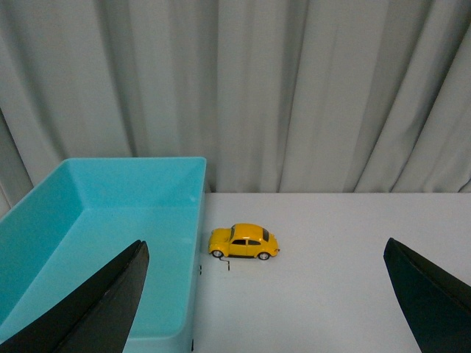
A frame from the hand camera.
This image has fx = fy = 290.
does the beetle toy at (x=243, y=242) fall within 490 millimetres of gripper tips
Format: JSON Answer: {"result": true}
